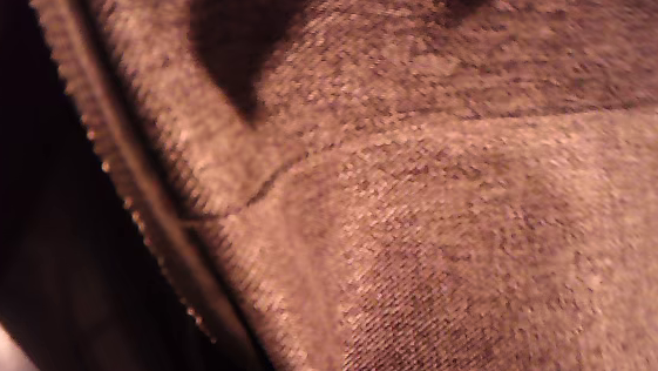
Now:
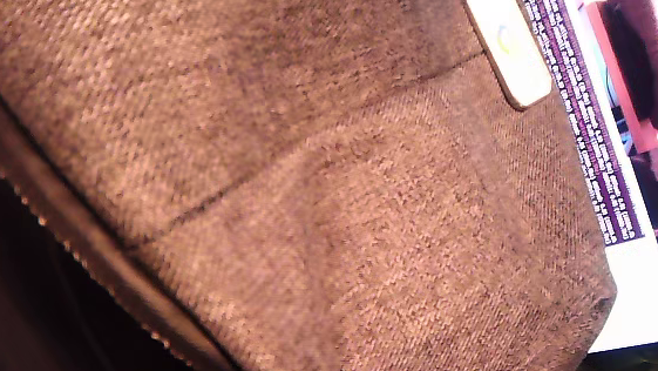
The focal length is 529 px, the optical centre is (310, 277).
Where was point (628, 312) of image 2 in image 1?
out of view
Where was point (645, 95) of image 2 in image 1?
out of view
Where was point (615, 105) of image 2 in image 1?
out of view
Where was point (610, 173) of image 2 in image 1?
out of view
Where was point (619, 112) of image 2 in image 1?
out of view
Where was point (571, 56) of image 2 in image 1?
out of view
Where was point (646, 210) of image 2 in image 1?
out of view
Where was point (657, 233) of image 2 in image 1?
out of view
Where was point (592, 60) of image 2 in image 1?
out of view
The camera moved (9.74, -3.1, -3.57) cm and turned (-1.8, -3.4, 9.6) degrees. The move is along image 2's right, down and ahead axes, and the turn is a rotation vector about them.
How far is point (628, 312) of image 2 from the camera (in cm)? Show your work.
In image 1: out of view, so can't triangulate
Estimated depth ≈ 51.7 cm
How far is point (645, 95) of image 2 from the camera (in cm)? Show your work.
In image 1: out of view, so can't triangulate
Estimated depth ≈ 45.2 cm
